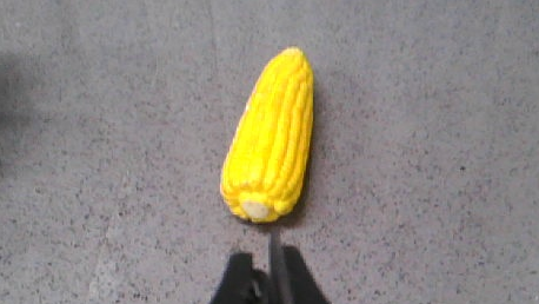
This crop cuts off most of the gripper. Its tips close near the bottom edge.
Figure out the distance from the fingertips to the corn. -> Roughly 0.240 meters.
